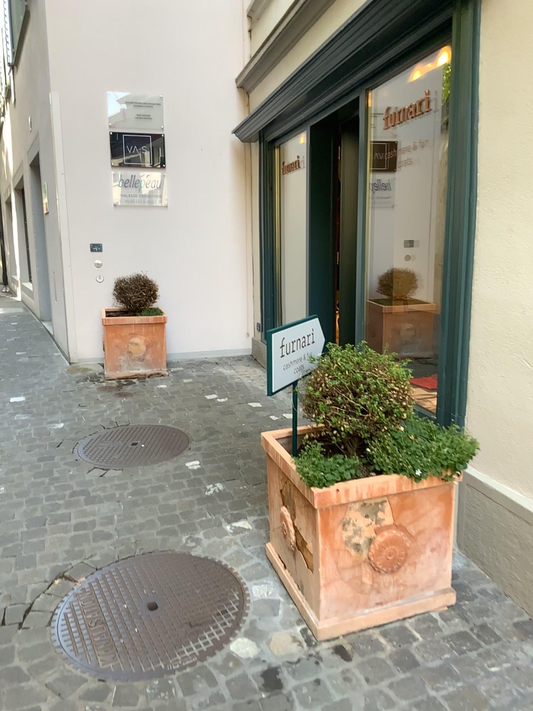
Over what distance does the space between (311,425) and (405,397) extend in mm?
353

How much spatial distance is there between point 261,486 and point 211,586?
84 centimetres

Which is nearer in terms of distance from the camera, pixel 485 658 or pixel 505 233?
pixel 485 658

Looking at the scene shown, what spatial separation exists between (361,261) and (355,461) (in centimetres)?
186

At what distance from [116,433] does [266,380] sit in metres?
2.14

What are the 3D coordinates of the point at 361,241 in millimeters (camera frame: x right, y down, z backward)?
(560, -671, -3555)

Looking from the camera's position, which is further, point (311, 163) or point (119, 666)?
point (311, 163)

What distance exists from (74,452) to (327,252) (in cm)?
229

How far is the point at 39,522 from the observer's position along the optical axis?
281 centimetres

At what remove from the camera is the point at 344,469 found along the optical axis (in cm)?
197

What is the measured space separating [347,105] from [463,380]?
7.03 ft

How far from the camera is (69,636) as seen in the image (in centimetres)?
210

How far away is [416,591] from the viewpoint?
2.13 m

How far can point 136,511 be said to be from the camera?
2.91m

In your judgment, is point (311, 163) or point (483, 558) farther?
point (311, 163)

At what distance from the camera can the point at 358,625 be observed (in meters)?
2.06

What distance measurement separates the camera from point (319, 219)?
4457mm

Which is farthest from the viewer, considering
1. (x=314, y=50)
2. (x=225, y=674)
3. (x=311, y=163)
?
(x=311, y=163)

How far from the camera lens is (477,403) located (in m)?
2.36

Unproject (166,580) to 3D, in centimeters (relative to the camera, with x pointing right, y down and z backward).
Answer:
(-41, 91, -238)

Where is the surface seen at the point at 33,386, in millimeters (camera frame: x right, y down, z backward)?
(-1959, 273, -4949)

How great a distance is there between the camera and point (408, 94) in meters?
2.92

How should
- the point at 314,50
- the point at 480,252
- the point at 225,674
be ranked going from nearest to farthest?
the point at 225,674
the point at 480,252
the point at 314,50
